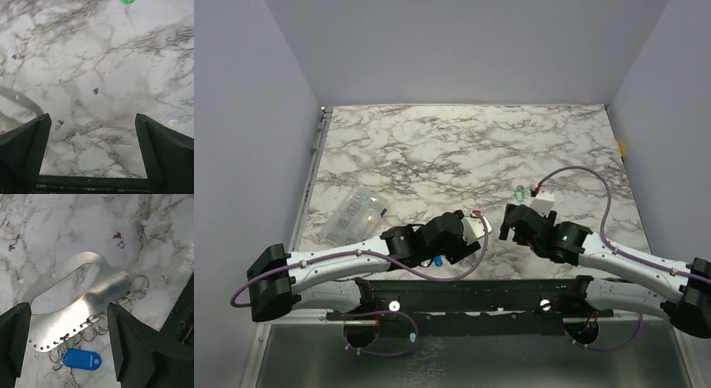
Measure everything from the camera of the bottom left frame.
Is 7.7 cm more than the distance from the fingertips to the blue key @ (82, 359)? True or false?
false
